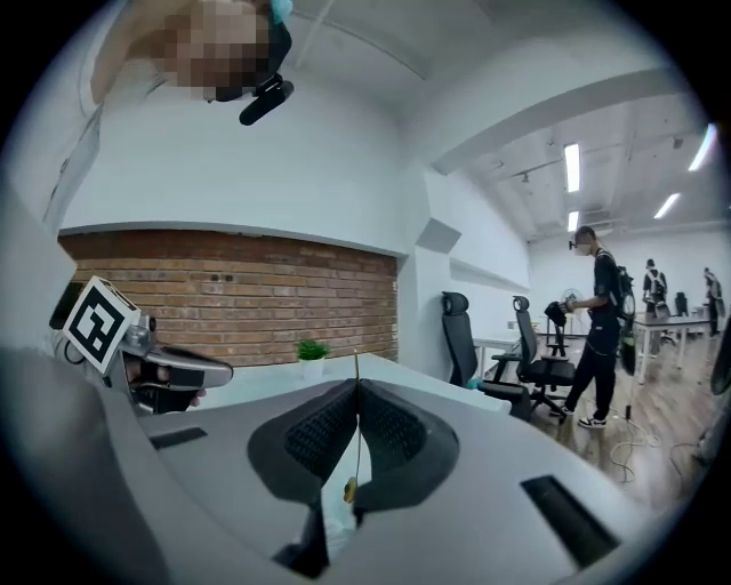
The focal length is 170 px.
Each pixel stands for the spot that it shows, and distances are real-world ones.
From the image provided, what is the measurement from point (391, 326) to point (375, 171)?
1090mm

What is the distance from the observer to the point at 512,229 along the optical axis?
280.8cm

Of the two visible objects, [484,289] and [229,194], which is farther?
[484,289]

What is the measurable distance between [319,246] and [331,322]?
1.478ft

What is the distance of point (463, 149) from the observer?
880 mm

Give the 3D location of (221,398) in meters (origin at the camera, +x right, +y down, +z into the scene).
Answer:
(-0.484, 0.348, 0.431)

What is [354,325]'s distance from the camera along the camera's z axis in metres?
1.057

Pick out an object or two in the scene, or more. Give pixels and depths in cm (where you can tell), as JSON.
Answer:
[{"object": "thin golden spoon", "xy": [350, 491]}, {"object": "brick wall", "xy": [227, 297], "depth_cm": 70.7}]

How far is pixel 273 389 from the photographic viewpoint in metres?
0.557

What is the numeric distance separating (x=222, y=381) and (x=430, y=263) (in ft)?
4.076

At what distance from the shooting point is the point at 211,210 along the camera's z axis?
1.851 ft

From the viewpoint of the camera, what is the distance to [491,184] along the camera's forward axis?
213.6 cm

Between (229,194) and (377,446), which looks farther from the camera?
(229,194)

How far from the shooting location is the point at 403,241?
113.8cm

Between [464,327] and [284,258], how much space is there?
1.253 metres

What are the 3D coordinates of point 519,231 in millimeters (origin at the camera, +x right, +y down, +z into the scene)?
(3615, -1493, 3130)

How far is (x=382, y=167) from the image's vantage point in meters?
1.082

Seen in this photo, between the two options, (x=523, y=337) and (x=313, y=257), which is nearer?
(x=313, y=257)
